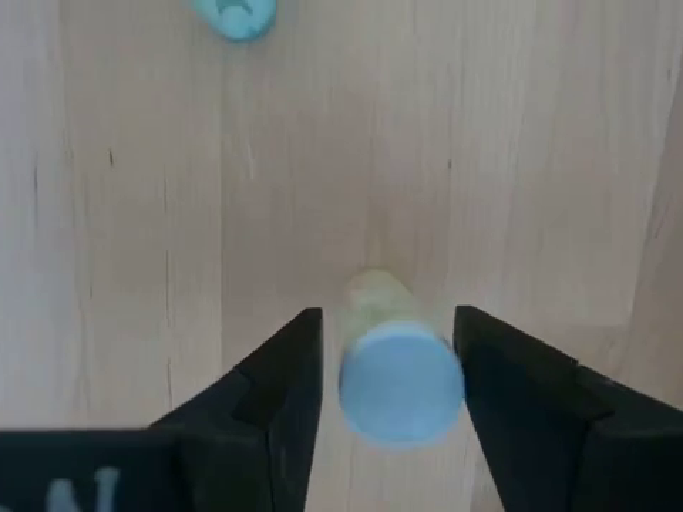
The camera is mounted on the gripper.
### How close are the fingertips to the small bottle @ (399, 377), distance-wise? No need to be exact. Reply in plain English.
Straight-line range from the fingertips to the small bottle @ (399, 377): 21 millimetres.

